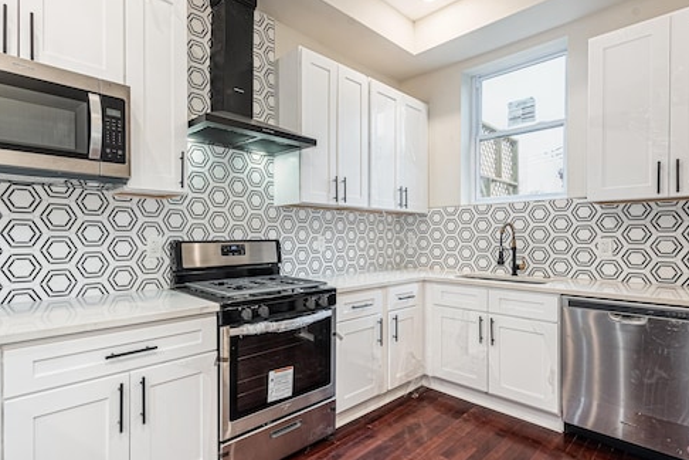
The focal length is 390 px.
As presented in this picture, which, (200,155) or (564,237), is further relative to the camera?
(564,237)

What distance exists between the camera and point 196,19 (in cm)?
247

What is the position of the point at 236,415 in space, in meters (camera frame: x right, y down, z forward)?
(-0.55, 0.93, 1.91)

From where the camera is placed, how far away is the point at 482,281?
2.98 m

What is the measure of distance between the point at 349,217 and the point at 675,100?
224 centimetres

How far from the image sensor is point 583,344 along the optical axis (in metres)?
2.50

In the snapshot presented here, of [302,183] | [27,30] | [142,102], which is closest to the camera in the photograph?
[27,30]

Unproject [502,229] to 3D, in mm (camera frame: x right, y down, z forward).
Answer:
(1307, -1, 3420)

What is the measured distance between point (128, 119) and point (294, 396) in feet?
5.50

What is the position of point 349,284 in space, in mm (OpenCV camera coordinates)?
(24, 374, 2683)

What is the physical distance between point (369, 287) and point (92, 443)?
1.79 m

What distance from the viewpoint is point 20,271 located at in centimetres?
175

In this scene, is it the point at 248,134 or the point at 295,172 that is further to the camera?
the point at 295,172

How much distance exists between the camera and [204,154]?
2472 mm

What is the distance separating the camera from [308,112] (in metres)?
2.72

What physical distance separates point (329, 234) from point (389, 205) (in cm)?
57

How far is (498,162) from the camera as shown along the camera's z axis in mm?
3754

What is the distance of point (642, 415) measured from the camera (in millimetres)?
2306

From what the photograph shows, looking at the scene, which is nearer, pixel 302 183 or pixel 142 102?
pixel 142 102

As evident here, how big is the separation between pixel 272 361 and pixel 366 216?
6.27 feet

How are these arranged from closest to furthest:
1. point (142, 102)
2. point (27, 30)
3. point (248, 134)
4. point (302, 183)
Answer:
point (27, 30)
point (142, 102)
point (248, 134)
point (302, 183)

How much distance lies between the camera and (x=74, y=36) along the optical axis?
167cm

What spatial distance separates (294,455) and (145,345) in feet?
3.88
